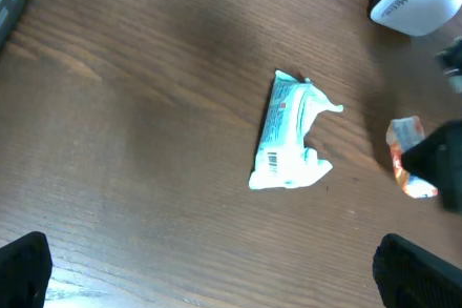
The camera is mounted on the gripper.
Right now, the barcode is 25.0 cm from the gripper tips.
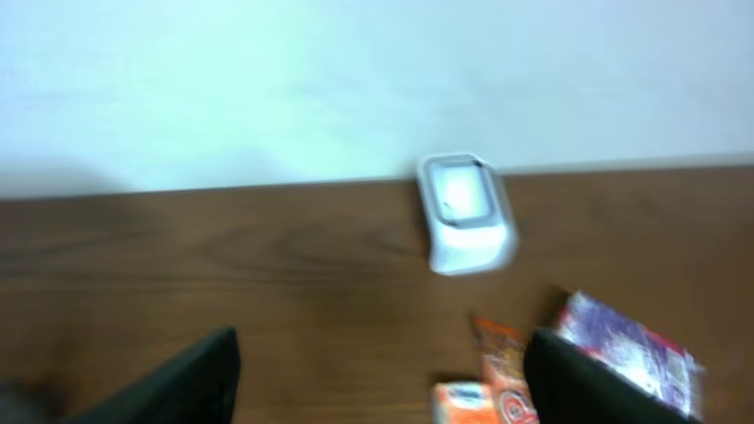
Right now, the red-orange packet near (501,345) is 35.5 cm from the gripper tips.
